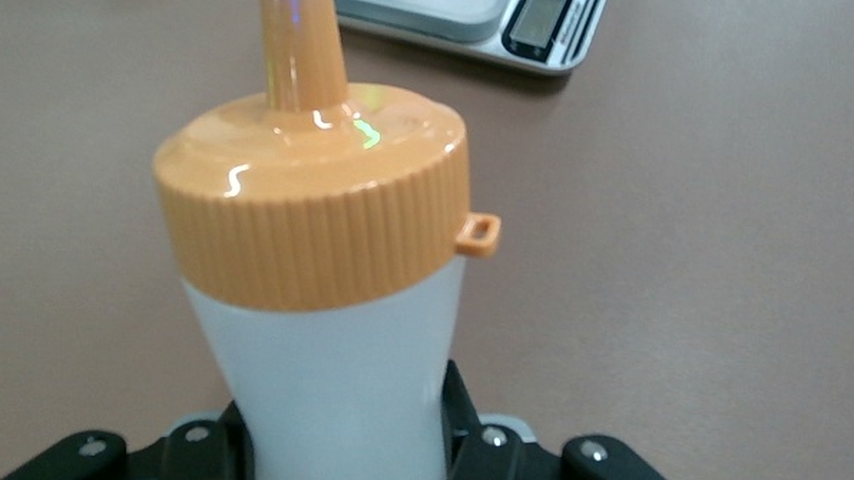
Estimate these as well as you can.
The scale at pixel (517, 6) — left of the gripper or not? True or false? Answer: False
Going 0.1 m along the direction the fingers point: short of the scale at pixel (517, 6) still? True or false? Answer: True
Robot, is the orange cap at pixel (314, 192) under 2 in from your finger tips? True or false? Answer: False
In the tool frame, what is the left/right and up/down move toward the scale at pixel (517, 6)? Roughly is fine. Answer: Right 9 cm, up 15 cm
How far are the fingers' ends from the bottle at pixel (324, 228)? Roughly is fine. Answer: ~9 cm
